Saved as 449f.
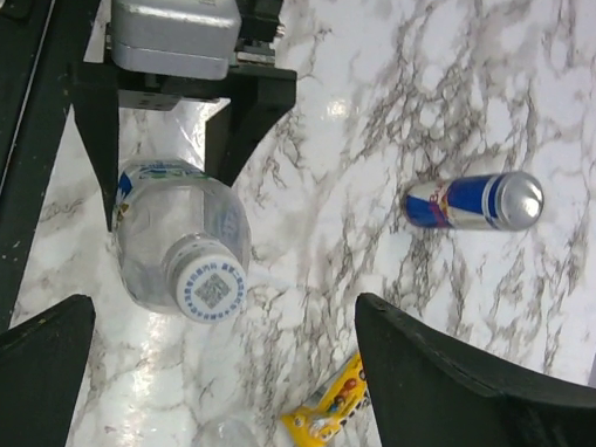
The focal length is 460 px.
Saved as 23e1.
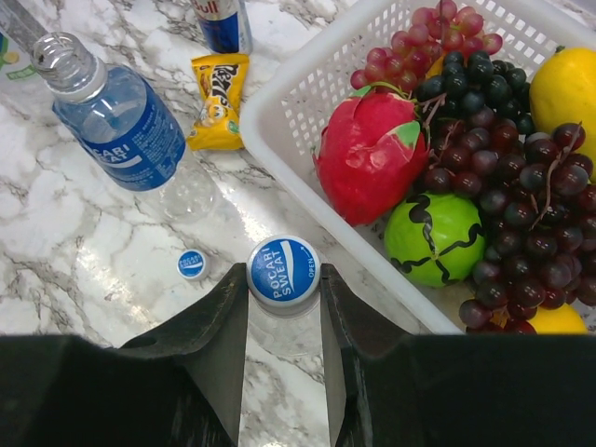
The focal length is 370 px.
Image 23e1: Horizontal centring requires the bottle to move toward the right.
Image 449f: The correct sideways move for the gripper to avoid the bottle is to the right.
